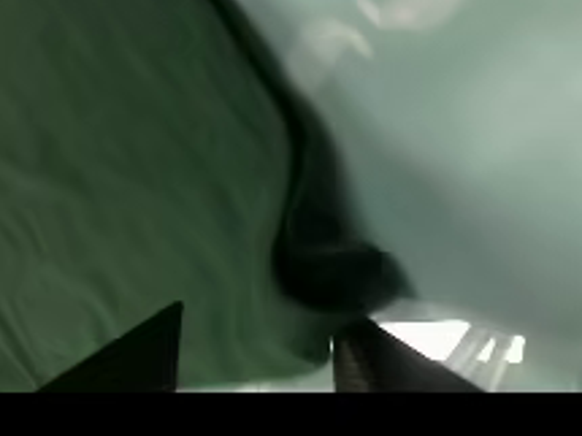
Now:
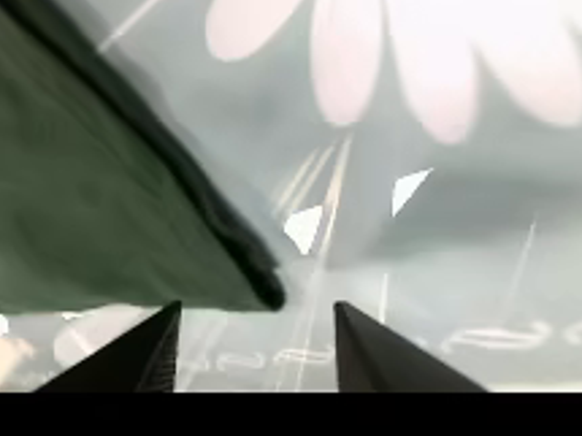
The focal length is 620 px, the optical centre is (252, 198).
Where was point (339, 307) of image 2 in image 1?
on the gripper
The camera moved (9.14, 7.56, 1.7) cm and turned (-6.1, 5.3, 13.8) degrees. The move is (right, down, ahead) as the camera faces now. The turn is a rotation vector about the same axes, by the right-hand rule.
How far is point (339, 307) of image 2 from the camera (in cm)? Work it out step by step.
Match in image 1: it moves with the camera, so can't triangulate
Estimated depth ≈ 19.1 cm
